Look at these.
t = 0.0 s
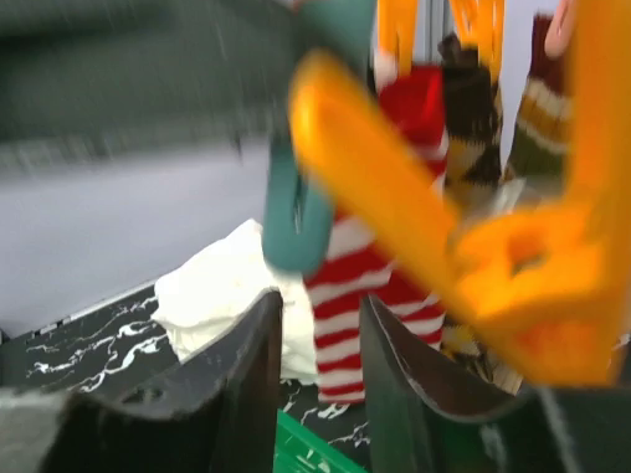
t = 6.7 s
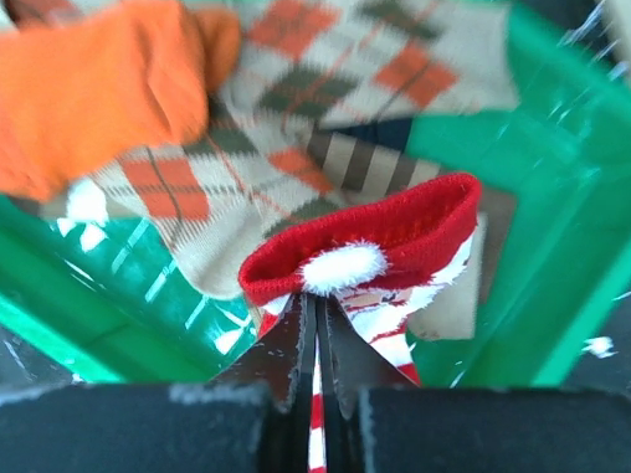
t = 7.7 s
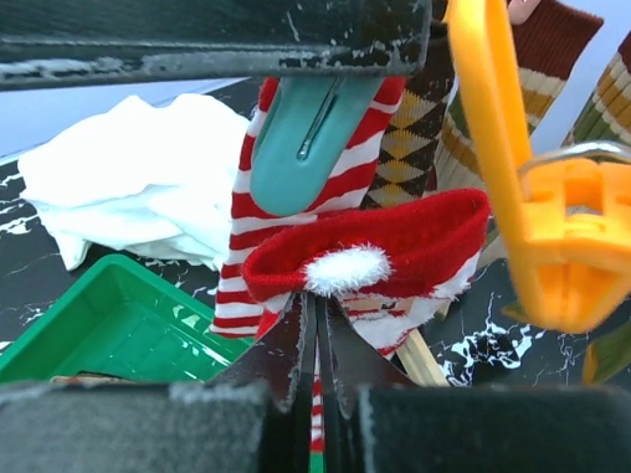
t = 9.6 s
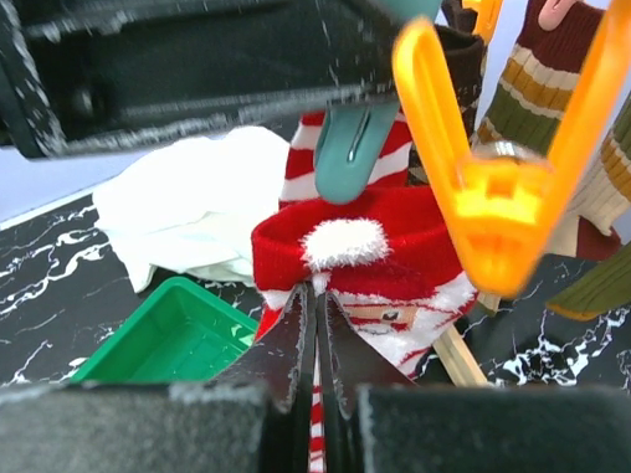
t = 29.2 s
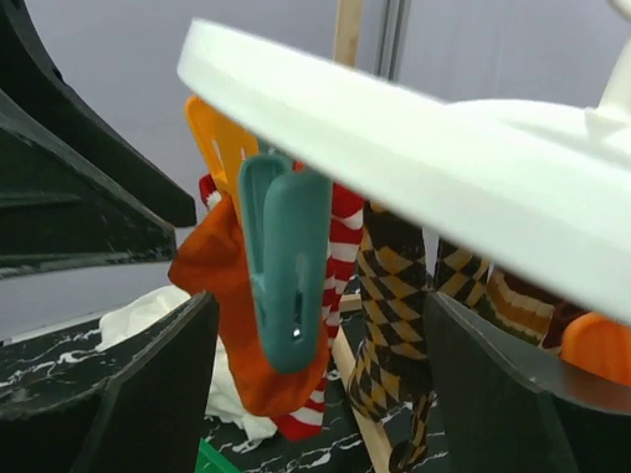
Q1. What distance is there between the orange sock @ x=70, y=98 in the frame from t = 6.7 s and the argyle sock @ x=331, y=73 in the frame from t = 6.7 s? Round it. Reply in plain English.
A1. Estimated: 13 cm.

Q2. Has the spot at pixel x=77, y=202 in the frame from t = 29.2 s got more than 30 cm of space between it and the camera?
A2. no

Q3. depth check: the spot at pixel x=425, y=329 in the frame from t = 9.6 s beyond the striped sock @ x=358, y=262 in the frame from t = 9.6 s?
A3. yes

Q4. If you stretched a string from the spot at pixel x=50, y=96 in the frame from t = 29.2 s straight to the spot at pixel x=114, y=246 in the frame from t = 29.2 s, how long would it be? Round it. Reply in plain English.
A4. That's roughly 7 cm.

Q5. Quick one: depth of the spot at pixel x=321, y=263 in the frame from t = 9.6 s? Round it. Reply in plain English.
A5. About 13 cm.

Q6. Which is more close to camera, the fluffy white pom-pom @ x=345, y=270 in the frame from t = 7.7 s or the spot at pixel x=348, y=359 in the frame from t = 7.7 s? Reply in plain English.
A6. The spot at pixel x=348, y=359 in the frame from t = 7.7 s, I think.

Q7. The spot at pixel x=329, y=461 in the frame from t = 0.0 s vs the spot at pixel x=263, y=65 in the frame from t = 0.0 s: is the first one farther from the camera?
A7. yes

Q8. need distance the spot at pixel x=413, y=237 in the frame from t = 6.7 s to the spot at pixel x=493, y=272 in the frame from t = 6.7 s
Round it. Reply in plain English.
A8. 15 cm

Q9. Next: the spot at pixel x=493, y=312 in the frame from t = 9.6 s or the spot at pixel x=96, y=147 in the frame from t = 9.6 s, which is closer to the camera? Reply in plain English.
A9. The spot at pixel x=96, y=147 in the frame from t = 9.6 s is closest.

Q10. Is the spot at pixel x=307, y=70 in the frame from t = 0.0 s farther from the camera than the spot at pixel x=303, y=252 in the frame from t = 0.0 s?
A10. no

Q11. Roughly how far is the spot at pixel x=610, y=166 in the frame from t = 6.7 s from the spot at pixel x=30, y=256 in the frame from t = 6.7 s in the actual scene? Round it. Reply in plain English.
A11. Around 32 cm.

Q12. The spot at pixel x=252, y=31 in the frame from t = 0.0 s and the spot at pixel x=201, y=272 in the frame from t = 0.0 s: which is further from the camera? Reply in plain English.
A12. The spot at pixel x=201, y=272 in the frame from t = 0.0 s is the more distant one.

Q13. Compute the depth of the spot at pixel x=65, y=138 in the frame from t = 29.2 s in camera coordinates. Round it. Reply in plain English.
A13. The camera is 20 cm from the spot at pixel x=65, y=138 in the frame from t = 29.2 s.

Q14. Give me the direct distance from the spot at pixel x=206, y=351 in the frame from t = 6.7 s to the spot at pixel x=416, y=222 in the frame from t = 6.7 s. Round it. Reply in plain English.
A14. Just about 18 cm.

